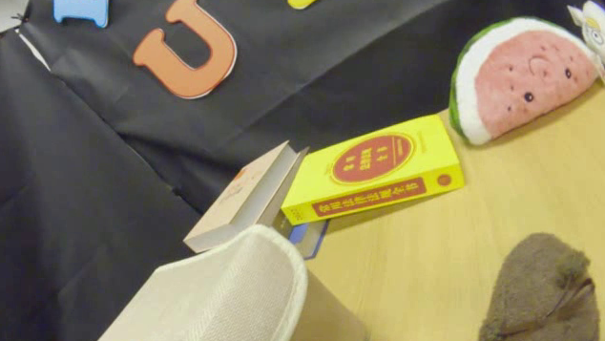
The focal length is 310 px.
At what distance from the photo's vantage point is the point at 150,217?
3.087 feet

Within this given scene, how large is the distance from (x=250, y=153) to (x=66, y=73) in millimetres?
885

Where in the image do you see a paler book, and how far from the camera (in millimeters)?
[243, 200], 502 millimeters

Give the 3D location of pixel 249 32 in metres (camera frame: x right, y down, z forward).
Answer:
(-0.115, -0.426, 0.739)

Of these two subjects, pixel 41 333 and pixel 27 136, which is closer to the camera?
pixel 41 333

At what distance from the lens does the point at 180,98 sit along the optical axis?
89.4 cm

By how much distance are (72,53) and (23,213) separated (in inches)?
30.63

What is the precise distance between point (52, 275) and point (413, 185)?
101.9 cm

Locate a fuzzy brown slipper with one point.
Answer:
(539,324)

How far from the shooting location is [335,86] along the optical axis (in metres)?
0.744

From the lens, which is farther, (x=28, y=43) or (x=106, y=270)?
(x=28, y=43)

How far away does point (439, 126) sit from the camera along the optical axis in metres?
0.458

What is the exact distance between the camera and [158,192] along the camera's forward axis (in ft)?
3.259

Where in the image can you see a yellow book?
[377,169]

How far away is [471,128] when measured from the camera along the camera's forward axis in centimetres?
39.2

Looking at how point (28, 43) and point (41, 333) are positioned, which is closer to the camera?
point (41, 333)

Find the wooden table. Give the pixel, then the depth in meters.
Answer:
(420, 266), 0.289 meters

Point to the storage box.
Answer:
(329, 314)

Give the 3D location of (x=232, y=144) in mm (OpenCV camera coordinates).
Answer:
(-207, -91, 911)

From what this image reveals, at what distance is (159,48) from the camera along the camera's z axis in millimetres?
831

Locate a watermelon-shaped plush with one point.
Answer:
[520, 77]

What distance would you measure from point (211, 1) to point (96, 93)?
0.611 metres

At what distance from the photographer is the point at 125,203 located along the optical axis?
0.912 meters
